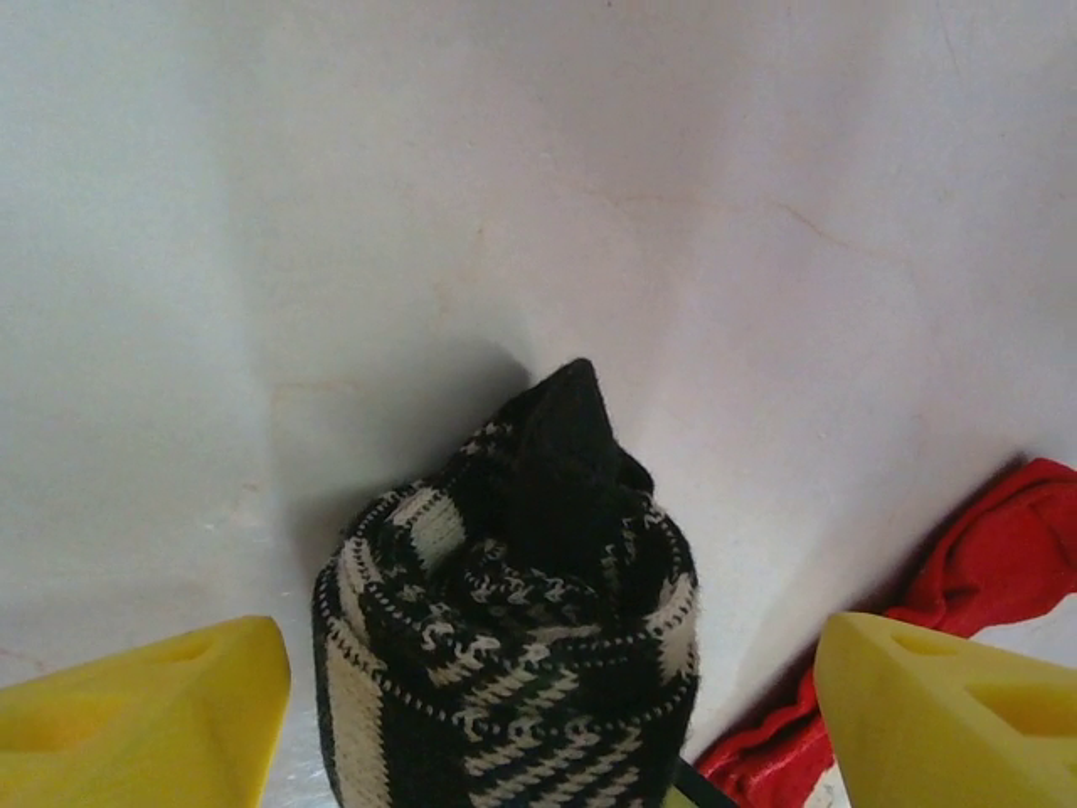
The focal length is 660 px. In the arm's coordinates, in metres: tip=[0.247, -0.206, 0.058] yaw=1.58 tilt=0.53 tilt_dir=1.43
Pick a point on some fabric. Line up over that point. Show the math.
Fabric: at (1000, 568)
Where the gripper would land: (550, 649)
Gap right in the picture ≈ 0.200 m
Gap up in the picture ≈ -0.099 m (measured in the arm's xy plane; from this camera angle, the point appears above the landing spot)
Picture right, in the arm's axes = (cos(yaw), sin(yaw)) = (cos(1.58), sin(1.58)) = (-0.009, 1.000)
Picture up, in the arm's axes = (-sin(yaw), cos(yaw)) = (-1.000, -0.009)
Move = gap right * picture right + gap up * picture up = 0.200 * (-0.009, 1.000) + (-0.099) * (-1.000, -0.009) = (0.097, 0.201) m
Goal = tip + move = (0.247, -0.206) + (0.097, 0.201) = (0.344, -0.005) m
Length of the move = sqrt(0.097^2 + 0.201^2) = 0.223 m
Lined up before moving (within 0.02 m)? 0.223 >= 0.02, so no
